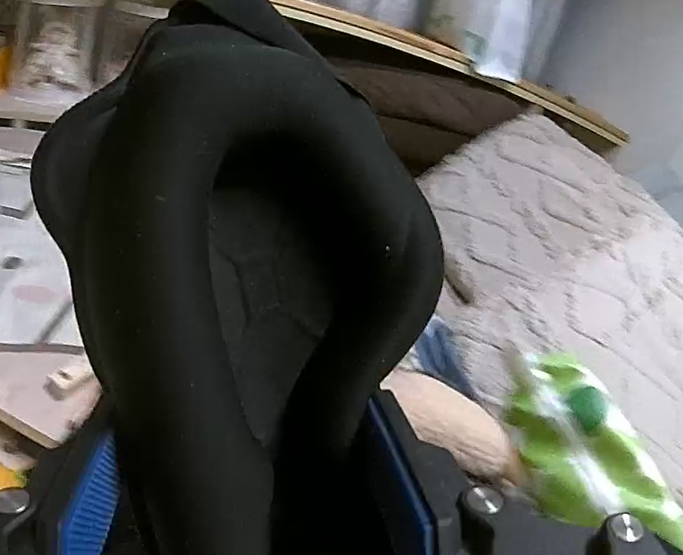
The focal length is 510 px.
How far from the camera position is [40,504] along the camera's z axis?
2.72 inches

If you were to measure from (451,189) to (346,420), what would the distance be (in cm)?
79.0

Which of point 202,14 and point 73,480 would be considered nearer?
point 73,480

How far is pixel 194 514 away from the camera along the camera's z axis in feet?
0.289

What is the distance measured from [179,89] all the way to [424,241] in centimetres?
6.7

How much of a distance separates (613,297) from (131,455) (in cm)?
61.4

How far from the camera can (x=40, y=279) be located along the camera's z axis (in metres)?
0.472

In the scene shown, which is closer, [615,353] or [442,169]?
[615,353]

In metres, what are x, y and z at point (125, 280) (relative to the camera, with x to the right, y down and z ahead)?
(-0.040, 0.001, 0.088)

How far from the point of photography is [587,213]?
2.370 ft

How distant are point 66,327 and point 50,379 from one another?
7.8 centimetres

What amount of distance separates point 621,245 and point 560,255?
10.1 cm

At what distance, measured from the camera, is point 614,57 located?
1172mm

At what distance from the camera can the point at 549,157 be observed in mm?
816

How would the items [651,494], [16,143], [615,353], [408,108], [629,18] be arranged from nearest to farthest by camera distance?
[651,494]
[615,353]
[16,143]
[408,108]
[629,18]

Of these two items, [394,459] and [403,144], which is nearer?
[394,459]

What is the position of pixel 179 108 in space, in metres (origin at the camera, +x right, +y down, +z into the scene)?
(-0.031, -0.033, 0.093)

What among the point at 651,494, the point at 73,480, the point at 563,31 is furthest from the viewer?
the point at 563,31

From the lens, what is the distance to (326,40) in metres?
0.958

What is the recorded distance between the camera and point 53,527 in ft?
0.212

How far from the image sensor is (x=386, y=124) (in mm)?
874

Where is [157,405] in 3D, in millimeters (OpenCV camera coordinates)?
(-34, 24, 89)

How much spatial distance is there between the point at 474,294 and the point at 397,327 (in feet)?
2.186
